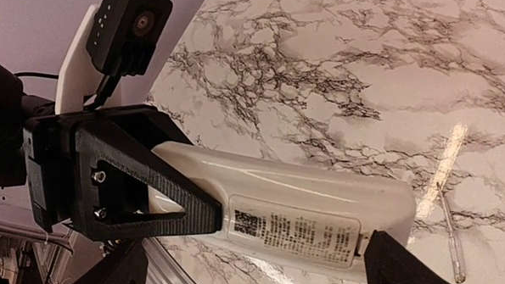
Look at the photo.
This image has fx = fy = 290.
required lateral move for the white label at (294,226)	right
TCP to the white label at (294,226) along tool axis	0.016 m
